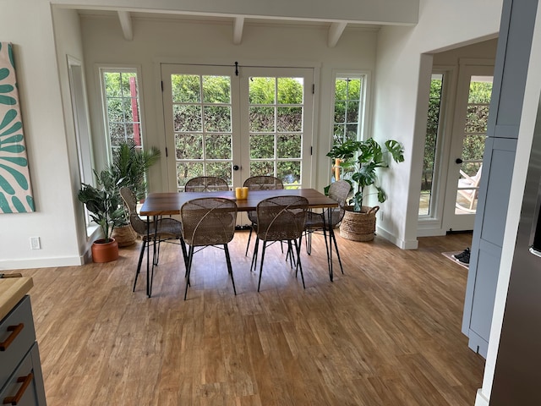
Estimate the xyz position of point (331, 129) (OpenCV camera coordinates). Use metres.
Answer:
(0.81, -0.97, 4.77)

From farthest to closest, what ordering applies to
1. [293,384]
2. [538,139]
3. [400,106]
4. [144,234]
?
1. [400,106]
2. [144,234]
3. [293,384]
4. [538,139]

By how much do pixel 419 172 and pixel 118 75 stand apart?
3.62m

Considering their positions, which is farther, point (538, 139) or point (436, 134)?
point (436, 134)

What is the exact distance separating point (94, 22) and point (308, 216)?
317cm

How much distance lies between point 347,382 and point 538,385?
3.05 ft

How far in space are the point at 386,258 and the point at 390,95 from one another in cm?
194

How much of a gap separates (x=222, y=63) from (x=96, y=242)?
2.50 metres

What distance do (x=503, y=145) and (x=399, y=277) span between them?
69.6 inches

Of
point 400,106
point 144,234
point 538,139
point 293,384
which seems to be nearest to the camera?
point 538,139

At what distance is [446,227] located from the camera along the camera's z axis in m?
4.69

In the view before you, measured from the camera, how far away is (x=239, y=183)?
4.75 m

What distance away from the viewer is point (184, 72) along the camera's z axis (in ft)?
14.1

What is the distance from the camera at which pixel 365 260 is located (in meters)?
3.79

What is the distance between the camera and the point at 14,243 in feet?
11.4

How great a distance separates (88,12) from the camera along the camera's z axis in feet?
12.7

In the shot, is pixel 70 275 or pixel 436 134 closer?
pixel 70 275

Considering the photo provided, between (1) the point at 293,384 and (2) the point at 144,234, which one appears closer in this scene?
(1) the point at 293,384

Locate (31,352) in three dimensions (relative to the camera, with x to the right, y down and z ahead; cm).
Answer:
(-86, 54, 130)

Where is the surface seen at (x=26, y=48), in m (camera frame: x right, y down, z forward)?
(-2.13, -1.35, 3.14)

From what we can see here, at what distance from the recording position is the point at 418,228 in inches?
179

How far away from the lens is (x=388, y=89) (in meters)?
4.34

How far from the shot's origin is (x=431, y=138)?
14.6ft
